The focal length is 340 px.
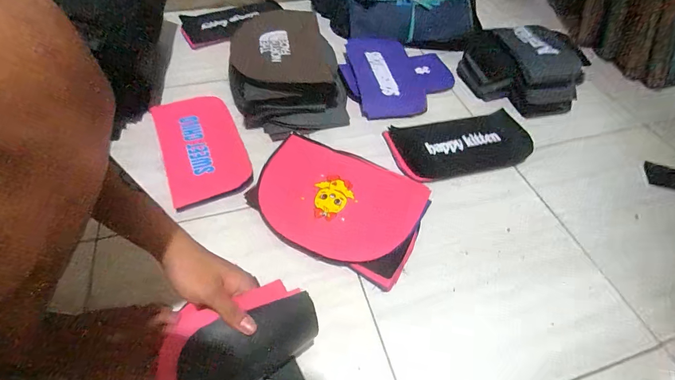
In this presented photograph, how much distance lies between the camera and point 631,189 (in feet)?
2.281

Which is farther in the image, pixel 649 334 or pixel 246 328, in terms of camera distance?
pixel 649 334

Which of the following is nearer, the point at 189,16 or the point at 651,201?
the point at 651,201

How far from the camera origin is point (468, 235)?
601mm

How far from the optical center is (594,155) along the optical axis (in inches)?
29.66

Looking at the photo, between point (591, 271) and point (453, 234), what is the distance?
23.4 cm

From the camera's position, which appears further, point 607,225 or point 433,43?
point 433,43

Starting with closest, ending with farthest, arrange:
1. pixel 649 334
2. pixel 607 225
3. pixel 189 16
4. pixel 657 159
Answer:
pixel 649 334
pixel 607 225
pixel 657 159
pixel 189 16

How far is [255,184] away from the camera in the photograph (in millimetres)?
634

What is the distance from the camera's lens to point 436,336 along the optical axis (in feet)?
1.736

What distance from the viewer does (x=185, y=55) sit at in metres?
0.918

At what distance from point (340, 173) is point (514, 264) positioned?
1.102 feet

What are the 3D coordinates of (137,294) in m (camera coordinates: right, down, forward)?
(-0.337, 0.177, 0.570)

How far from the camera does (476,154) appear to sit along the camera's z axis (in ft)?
2.351

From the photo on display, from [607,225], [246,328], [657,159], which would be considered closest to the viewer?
[246,328]

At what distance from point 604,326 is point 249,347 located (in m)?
0.520

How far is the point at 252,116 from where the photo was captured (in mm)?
736

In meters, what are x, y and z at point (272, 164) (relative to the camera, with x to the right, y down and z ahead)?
(-0.122, -0.048, 0.626)

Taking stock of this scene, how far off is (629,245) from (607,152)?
9.87 inches

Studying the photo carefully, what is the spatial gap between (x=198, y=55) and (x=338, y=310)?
0.776m

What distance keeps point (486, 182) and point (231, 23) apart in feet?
2.685

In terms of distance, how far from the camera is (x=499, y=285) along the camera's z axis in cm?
54.8

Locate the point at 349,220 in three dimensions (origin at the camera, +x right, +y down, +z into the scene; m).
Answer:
(0.020, 0.051, 0.560)
